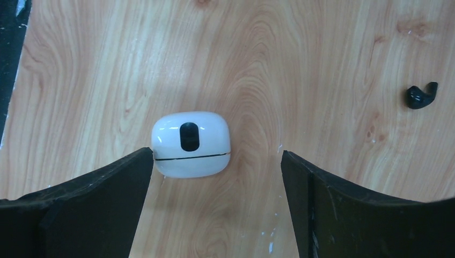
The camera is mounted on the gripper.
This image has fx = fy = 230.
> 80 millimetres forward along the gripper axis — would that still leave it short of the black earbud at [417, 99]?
nope
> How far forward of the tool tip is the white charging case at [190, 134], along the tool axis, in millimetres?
11
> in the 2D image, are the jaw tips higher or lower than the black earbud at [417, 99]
lower
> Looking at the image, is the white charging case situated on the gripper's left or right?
left
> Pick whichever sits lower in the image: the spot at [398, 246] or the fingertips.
the spot at [398, 246]
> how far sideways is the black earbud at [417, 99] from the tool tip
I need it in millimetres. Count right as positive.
154
